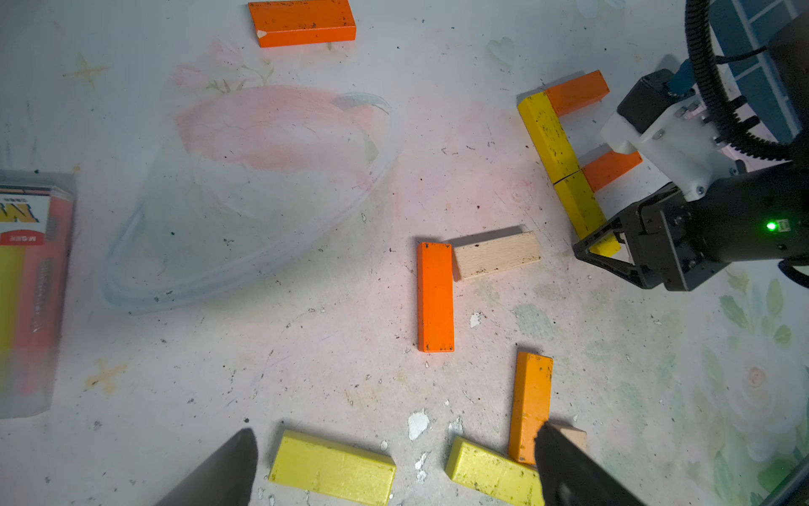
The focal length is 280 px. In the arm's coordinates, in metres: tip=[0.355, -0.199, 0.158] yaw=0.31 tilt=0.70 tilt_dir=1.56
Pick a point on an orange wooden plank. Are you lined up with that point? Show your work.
Orange wooden plank: at (535, 366)
Spot straight below the gripper: (351, 367)
Offset right in the image ≈ 0.163 m
Offset up in the image ≈ -0.003 m
Image right, in the arm's axes = (cos(yaw), sin(yaw)) = (cos(0.31), sin(0.31)) = (0.952, 0.305)
Image up, in the arm's axes = (-sin(yaw), cos(yaw)) = (-0.305, 0.952)
Move = offset right × image right + offset up × image up = 0.163 × (0.952, 0.305) + (-0.003) × (-0.305, 0.952) = (0.156, 0.047) m
New position = tip + move = (0.355, -0.199) + (0.156, 0.047) = (0.511, -0.152) m
Distance to move = √(0.156² + 0.047²) = 0.163 m
Lined up (within 0.02 m)? 0.163 ≥ 0.02, so no
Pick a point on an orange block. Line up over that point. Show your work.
Orange block: at (301, 22)
Spot straight below the gripper: (351, 367)
Offset right in the image ≈ -0.052 m
Offset up in the image ≈ 0.279 m
Image right, in the arm's axes = (cos(yaw), sin(yaw)) = (cos(0.31), sin(0.31)) = (0.952, 0.305)
Image up, in the arm's axes = (-sin(yaw), cos(yaw)) = (-0.305, 0.952)
Move = offset right × image right + offset up × image up = -0.052 × (0.952, 0.305) + 0.279 × (-0.305, 0.952) = (-0.135, 0.250) m
New position = tip + move = (0.355, -0.199) + (-0.135, 0.250) = (0.220, 0.051) m
Distance to move = √((-0.135)² + 0.250²) = 0.284 m
Lined up to begin with (within 0.02 m)? 0.284 ≥ 0.02, so no
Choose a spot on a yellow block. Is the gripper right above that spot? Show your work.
Yellow block: at (335, 469)
Spot straight below the gripper: (351, 367)
Offset right in the image ≈ -0.010 m
Offset up in the image ≈ -0.065 m
Image right, in the arm's axes = (cos(yaw), sin(yaw)) = (cos(0.31), sin(0.31)) = (0.952, 0.305)
Image up, in the arm's axes = (-sin(yaw), cos(yaw)) = (-0.305, 0.952)
Move = offset right × image right + offset up × image up = -0.010 × (0.952, 0.305) + (-0.065) × (-0.305, 0.952) = (0.010, -0.065) m
New position = tip + move = (0.355, -0.199) + (0.010, -0.065) = (0.365, -0.264) m
Distance to move = √(0.010² + (-0.065)²) = 0.066 m
Lined up (within 0.02 m)? 0.066 ≥ 0.02, so no
